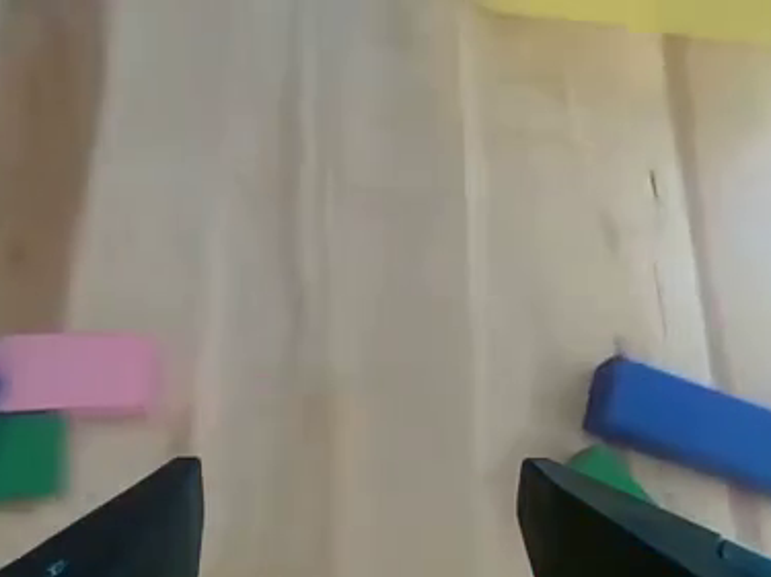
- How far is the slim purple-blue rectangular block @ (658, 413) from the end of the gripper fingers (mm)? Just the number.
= 141
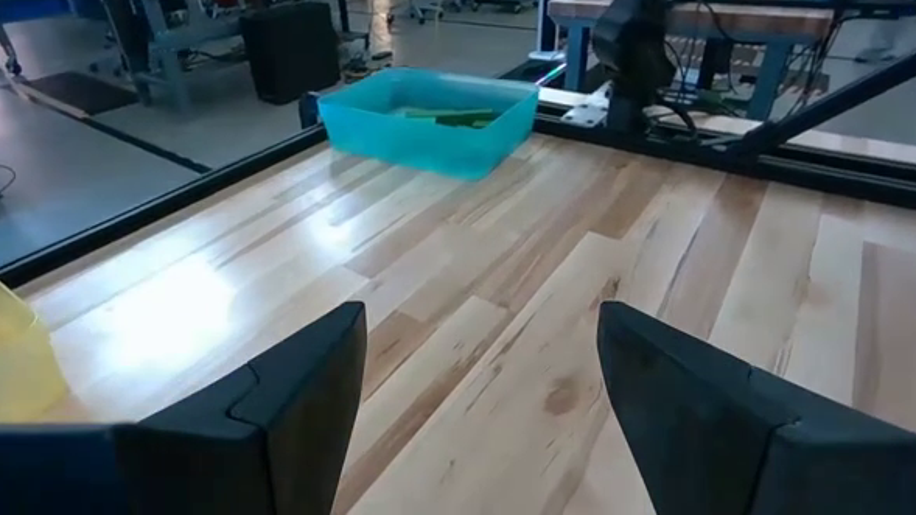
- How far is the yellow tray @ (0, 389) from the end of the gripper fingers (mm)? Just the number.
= 369
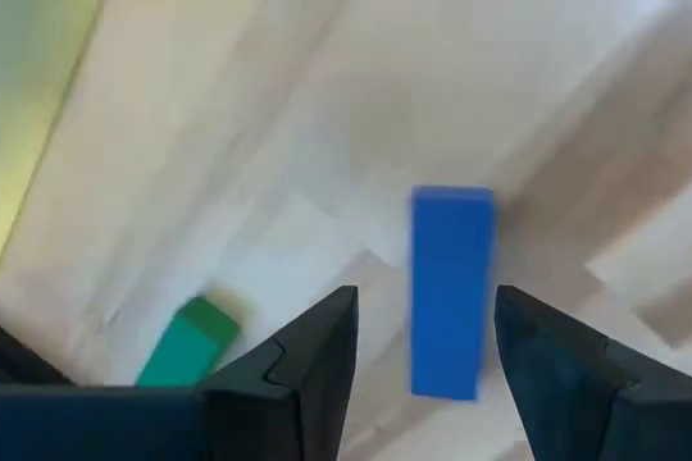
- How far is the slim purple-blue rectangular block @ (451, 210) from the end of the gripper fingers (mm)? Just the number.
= 27
